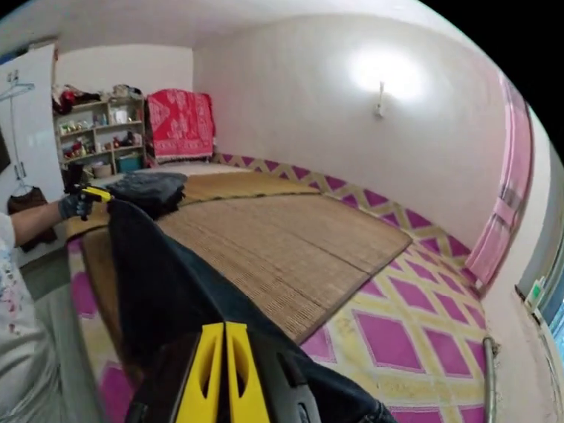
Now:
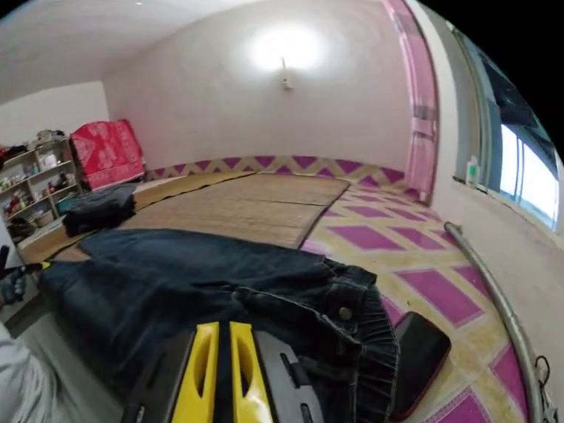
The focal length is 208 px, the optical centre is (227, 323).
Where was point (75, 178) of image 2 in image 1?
[142, 140]
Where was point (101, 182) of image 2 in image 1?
[166, 151]
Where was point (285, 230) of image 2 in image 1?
[307, 305]
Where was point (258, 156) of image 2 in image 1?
[329, 176]
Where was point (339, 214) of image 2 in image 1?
[379, 291]
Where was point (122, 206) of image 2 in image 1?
[165, 201]
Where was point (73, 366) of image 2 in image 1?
[74, 364]
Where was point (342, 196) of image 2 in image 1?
[395, 260]
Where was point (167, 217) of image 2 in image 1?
[206, 231]
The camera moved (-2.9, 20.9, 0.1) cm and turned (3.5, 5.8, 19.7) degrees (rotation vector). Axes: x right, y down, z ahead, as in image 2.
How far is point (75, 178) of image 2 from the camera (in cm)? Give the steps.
Same point in image 1: (142, 140)
Lens distortion: too large to triangulate
Estimated depth ≈ 233.3 cm
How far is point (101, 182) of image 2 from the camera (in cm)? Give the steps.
Same point in image 1: (166, 151)
Lens distortion: too large to triangulate
Estimated depth ≈ 245.5 cm
